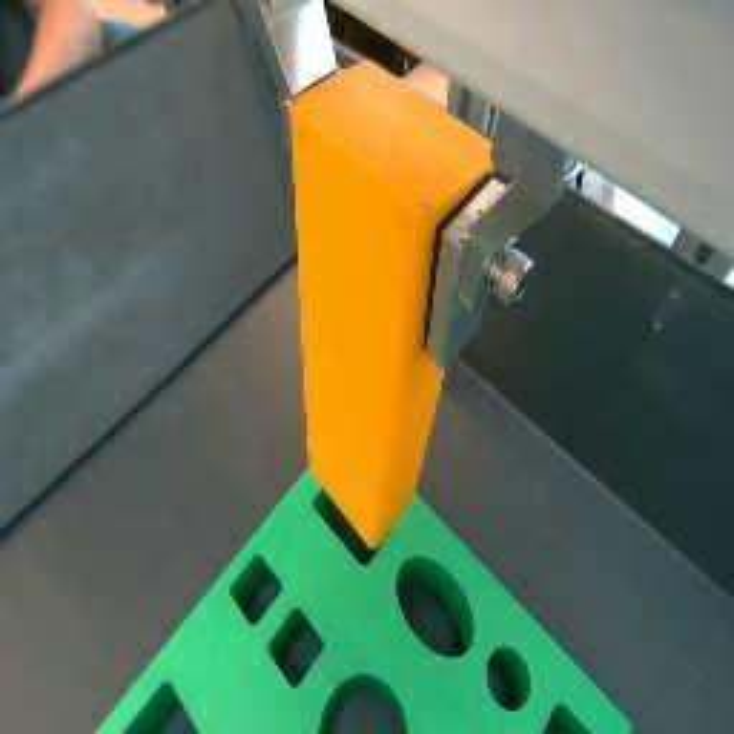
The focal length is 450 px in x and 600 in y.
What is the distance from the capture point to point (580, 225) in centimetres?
31.6

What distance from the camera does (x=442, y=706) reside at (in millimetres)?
261

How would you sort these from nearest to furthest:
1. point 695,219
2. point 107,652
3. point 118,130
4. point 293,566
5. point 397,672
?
1. point 695,219
2. point 397,672
3. point 293,566
4. point 107,652
5. point 118,130

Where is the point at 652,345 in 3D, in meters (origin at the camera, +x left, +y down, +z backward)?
(-0.206, -0.011, -0.311)

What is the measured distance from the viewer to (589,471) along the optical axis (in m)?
0.375

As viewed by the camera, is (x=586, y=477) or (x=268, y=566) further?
(x=586, y=477)

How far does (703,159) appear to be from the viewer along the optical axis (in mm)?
61

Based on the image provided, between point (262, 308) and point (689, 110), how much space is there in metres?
0.429

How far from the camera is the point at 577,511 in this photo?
362 mm

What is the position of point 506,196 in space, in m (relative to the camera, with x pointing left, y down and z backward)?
(-0.035, -0.030, -0.105)

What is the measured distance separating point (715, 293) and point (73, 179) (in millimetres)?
496

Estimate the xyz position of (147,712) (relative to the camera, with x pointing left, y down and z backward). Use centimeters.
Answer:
(12.9, 15.8, -27.0)

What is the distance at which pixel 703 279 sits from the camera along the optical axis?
280 millimetres

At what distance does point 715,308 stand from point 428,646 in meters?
0.252

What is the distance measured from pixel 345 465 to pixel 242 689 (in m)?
0.149

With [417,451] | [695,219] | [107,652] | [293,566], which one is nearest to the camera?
[695,219]

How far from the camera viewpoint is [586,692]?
0.263 metres

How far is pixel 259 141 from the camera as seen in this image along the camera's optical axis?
18.67 inches

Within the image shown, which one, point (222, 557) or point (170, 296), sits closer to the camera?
point (222, 557)

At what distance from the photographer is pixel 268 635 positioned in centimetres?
28.0

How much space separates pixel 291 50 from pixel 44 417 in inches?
14.44

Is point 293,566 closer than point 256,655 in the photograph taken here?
No

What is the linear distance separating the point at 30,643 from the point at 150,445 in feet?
0.441
